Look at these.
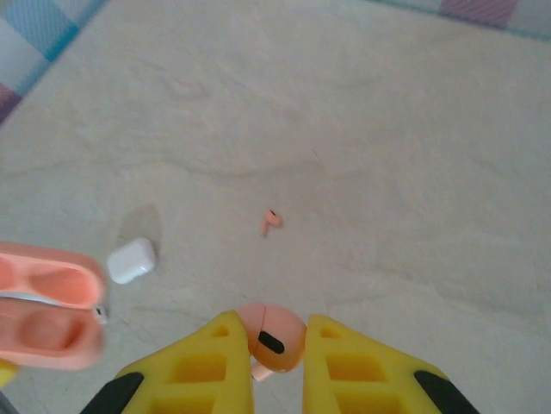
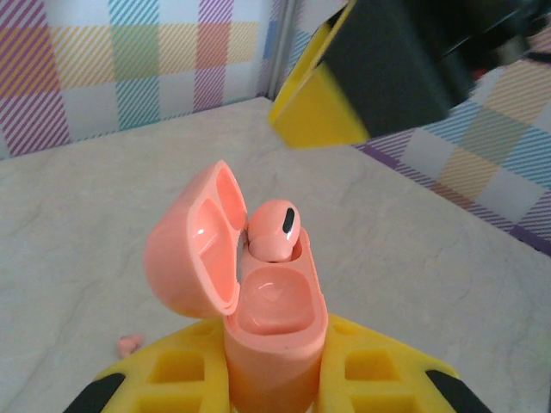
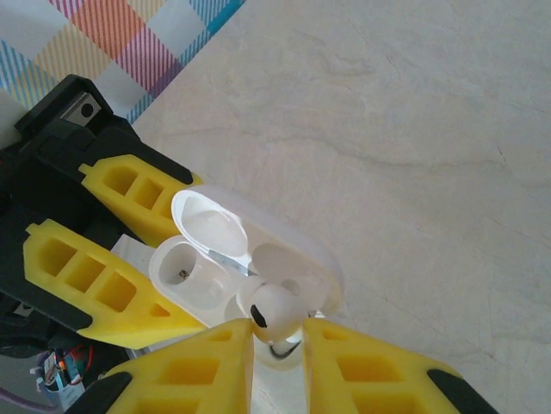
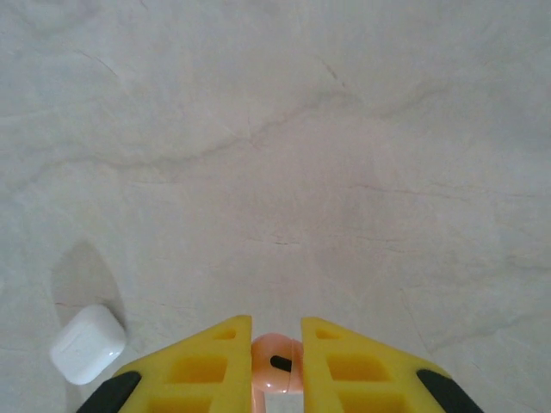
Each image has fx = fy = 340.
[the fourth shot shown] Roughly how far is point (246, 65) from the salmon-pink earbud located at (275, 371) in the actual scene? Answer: Just about 20.0 centimetres.
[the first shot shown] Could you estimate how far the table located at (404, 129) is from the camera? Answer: Depth: 41.0 centimetres.
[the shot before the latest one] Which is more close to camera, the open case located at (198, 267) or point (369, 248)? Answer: That would be the open case located at (198, 267).
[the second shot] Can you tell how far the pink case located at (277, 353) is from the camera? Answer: Depth: 5.8 centimetres.
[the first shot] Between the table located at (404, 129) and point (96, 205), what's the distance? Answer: About 42.4 centimetres, straight-line.
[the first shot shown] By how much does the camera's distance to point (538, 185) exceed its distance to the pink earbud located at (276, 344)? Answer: Something like 27.3 centimetres.
